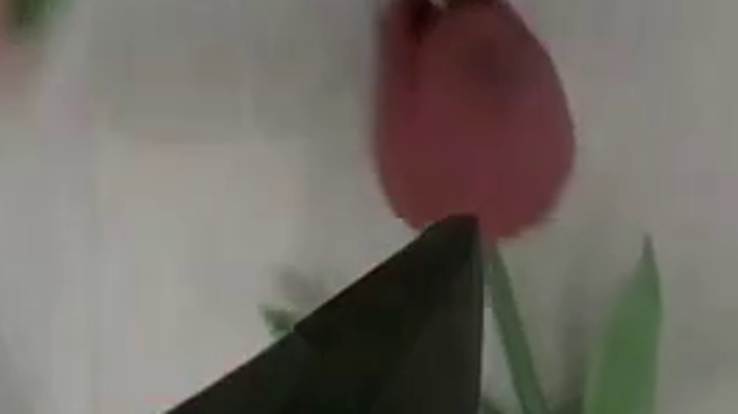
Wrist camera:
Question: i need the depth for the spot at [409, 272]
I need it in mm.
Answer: approximately 90 mm

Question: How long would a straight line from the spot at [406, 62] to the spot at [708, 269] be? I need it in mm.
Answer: approximately 77 mm

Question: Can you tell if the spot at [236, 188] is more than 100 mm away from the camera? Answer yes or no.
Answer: yes

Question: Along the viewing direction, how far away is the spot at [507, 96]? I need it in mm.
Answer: approximately 160 mm

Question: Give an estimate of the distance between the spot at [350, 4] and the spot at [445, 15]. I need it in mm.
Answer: approximately 17 mm

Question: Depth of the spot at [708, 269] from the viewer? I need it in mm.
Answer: approximately 182 mm

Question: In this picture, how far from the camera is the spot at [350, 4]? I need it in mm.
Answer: approximately 162 mm

